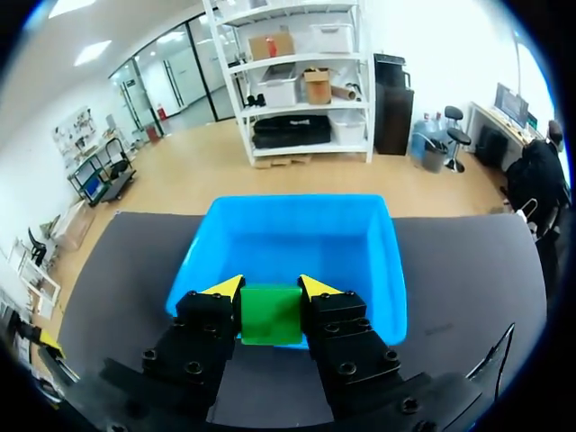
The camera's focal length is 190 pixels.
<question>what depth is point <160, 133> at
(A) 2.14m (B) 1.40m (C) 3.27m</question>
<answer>C</answer>
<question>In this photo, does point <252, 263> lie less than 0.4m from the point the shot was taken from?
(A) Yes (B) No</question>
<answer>A</answer>
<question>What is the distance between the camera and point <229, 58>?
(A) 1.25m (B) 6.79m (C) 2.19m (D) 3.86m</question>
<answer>C</answer>
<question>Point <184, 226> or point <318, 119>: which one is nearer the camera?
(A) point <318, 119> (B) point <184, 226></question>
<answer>B</answer>
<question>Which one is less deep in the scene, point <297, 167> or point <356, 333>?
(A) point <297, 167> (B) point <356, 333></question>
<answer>B</answer>
